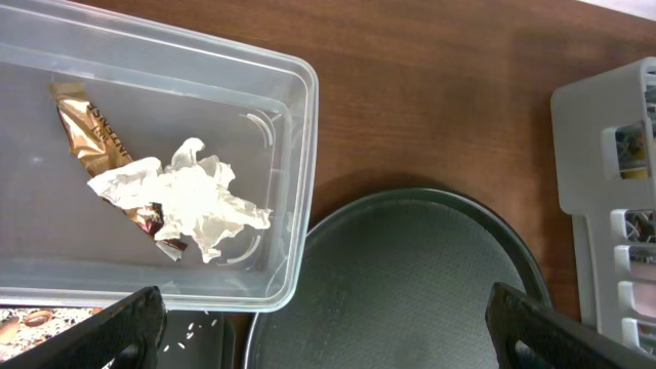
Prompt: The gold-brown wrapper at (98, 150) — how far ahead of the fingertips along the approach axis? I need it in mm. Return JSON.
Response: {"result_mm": 194}

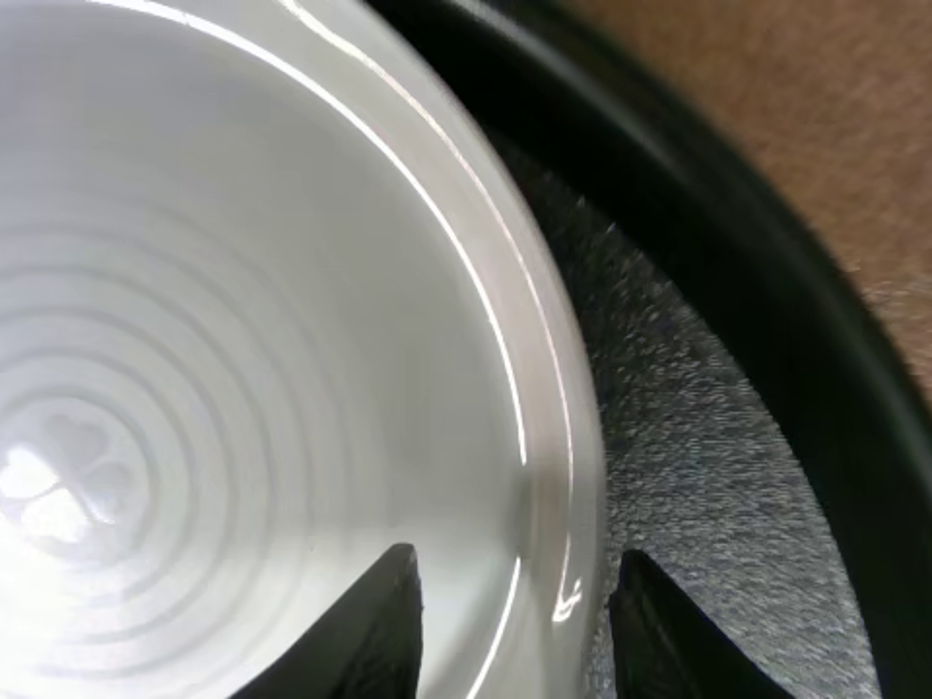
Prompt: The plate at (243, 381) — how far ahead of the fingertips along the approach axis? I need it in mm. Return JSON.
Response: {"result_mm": 25}

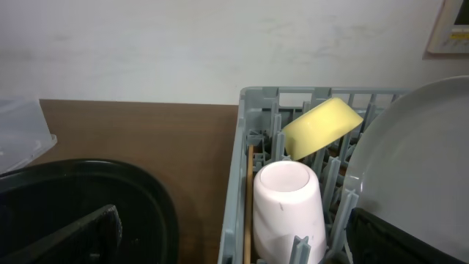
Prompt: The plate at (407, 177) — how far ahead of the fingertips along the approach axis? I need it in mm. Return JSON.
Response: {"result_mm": 117}

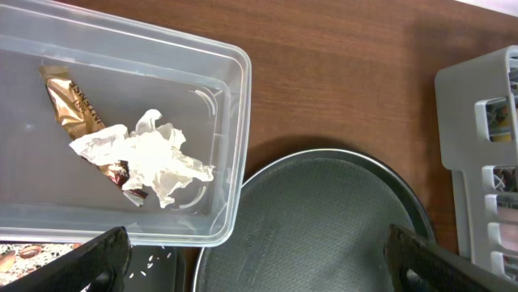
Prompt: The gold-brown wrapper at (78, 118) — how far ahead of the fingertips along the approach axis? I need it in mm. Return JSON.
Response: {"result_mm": 194}

